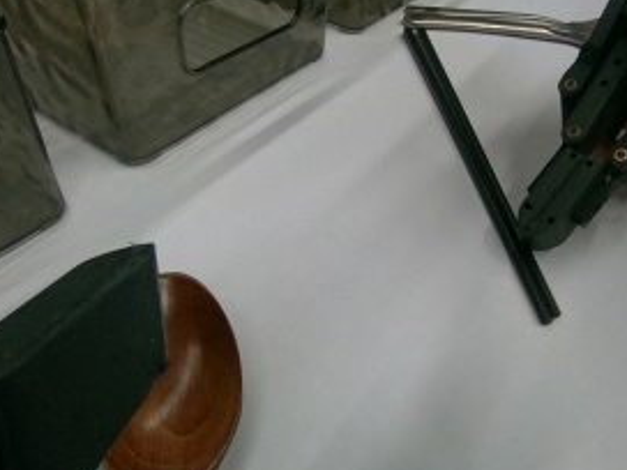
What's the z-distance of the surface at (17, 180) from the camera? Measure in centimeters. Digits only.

18.3

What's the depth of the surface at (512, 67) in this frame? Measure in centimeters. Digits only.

32.0

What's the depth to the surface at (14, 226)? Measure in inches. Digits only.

7.5

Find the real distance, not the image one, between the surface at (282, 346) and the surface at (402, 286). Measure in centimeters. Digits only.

5.2

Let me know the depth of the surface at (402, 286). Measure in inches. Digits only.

7.6

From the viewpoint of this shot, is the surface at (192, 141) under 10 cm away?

no

